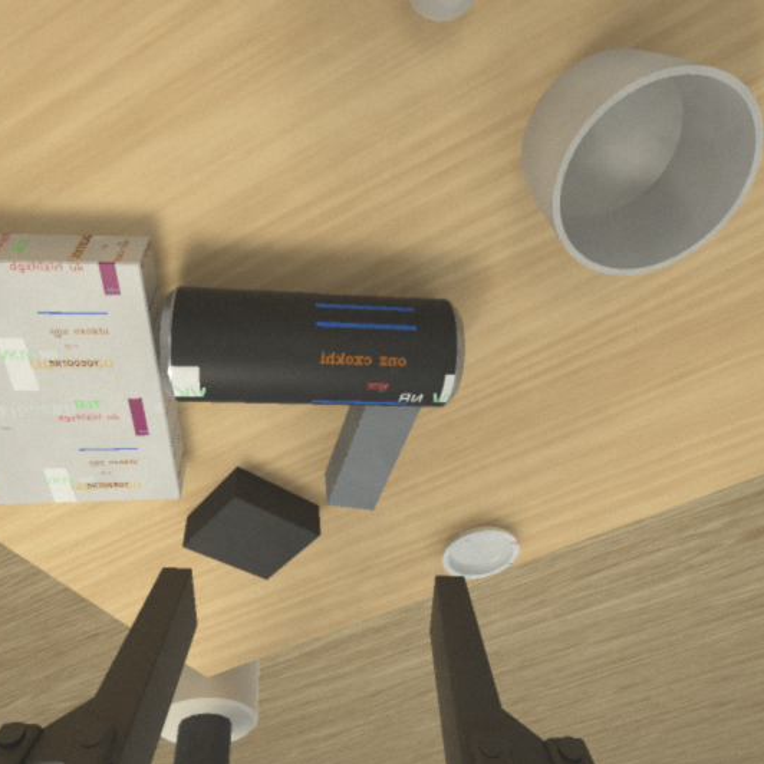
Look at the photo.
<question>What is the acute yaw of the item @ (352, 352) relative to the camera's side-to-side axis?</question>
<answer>8°.</answer>
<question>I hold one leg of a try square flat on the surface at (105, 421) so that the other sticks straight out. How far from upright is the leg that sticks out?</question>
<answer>0°.</answer>
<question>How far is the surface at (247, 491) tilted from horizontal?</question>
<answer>90°.</answer>
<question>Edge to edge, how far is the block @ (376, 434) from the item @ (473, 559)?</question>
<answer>85 mm.</answer>
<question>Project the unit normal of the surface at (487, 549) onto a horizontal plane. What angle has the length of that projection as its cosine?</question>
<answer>90°.</answer>
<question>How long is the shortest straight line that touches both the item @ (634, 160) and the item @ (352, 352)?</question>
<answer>54 mm.</answer>
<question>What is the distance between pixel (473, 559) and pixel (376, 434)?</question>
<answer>176 mm.</answer>
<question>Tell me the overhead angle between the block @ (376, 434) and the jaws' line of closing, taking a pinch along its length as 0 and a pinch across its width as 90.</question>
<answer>75°.</answer>
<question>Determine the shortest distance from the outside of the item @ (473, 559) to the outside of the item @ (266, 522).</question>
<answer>99 mm.</answer>
